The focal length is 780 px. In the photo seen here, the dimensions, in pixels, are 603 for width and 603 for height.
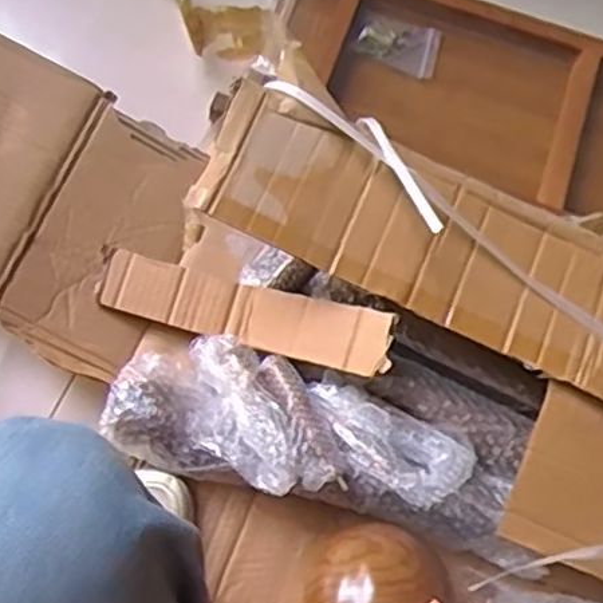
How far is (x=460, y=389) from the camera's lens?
0.766m

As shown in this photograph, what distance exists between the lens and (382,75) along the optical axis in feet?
2.918

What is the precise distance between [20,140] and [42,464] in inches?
21.76

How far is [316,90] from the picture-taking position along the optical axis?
2.481ft

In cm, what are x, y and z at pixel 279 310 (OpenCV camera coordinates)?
(-2.2, 0.9, 75.9)

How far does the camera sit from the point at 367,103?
872 millimetres

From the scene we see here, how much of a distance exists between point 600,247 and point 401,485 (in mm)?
301

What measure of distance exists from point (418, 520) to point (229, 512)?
0.178m

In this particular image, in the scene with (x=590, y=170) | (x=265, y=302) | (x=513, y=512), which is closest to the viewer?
(x=513, y=512)

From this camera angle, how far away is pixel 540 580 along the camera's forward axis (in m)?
0.746

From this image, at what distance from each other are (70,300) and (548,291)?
461mm

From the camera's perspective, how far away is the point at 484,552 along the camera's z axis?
2.495 feet

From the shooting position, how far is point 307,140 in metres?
0.732

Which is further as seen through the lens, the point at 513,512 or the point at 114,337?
the point at 114,337

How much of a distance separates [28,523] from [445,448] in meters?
0.489

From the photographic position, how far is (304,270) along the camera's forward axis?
0.794 metres

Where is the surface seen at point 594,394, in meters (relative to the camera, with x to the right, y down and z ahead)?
(0.256, 0.082, 0.718)

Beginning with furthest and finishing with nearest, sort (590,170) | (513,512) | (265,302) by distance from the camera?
1. (590,170)
2. (265,302)
3. (513,512)

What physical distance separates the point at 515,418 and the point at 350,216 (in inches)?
9.86

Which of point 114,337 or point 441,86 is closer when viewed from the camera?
point 114,337

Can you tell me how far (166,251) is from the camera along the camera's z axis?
32.70 inches

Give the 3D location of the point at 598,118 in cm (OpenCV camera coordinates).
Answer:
(32.0, -19.9, 88.6)

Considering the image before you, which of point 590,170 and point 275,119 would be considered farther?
point 590,170
